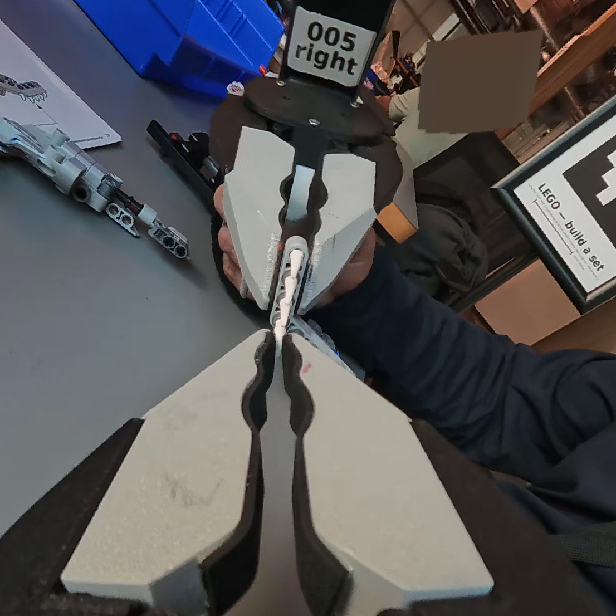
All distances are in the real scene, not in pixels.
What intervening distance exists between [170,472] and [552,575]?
6.4 centimetres

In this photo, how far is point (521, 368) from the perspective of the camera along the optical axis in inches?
16.23

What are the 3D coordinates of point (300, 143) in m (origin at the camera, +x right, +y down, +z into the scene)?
(-0.005, -0.075, 0.234)

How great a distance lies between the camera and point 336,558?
6.3cm

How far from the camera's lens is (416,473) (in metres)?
0.080

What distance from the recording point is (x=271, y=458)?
21.9cm

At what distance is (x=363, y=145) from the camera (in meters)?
0.237

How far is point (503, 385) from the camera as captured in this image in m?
0.405

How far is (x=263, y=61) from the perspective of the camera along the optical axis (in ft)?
1.899

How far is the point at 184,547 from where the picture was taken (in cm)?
6.3

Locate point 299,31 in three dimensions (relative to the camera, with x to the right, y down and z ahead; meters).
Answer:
(-0.006, -0.129, 0.243)

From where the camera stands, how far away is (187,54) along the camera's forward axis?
426mm

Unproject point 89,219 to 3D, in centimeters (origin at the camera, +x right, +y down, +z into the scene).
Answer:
(-11.4, -4.2, 23.6)
